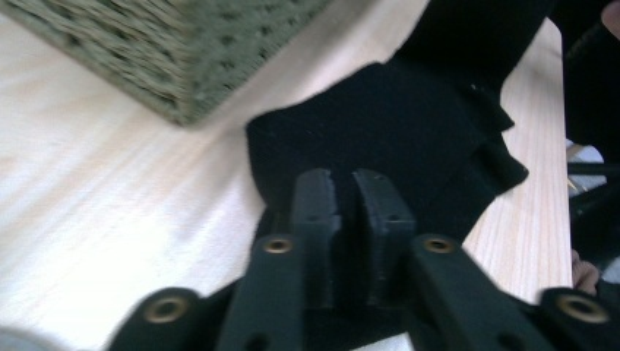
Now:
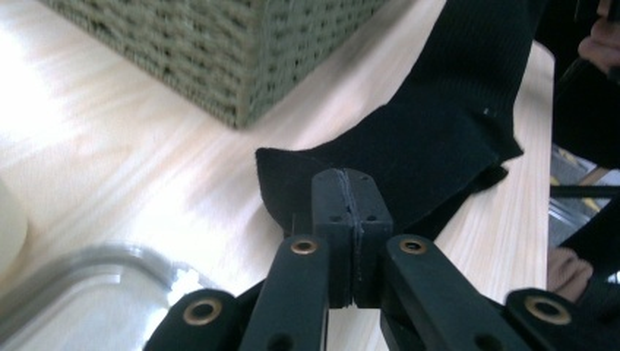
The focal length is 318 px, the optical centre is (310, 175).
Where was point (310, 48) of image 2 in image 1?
[283, 11]
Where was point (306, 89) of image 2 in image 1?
[279, 68]
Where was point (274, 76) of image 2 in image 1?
[230, 52]
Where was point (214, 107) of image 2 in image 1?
[147, 95]
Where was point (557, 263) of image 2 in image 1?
hidden
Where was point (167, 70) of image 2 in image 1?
[73, 41]
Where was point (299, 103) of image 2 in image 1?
[269, 86]
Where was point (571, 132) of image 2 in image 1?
hidden
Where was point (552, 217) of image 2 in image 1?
hidden
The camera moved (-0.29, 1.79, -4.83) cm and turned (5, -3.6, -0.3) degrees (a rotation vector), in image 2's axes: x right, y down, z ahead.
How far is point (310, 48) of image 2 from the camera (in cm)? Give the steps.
In image 1: (283, 11)
Lens distortion: small
Corrected for the turn = (283, 11) rotated by (-5, 3.6, 0.3) degrees = (304, 45)
Parallax in x = 304 - 310 = -6 px, too small to triangulate
Depth by eye ≈ 21.2 cm
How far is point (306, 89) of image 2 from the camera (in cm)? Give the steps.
In image 1: (279, 68)
Lens distortion: small
Corrected for the turn = (279, 68) rotated by (-5, 3.6, 0.3) degrees = (300, 98)
Parallax in y = 98 - 89 = 9 px, too small to triangulate
Depth by eye ≈ 22.7 cm
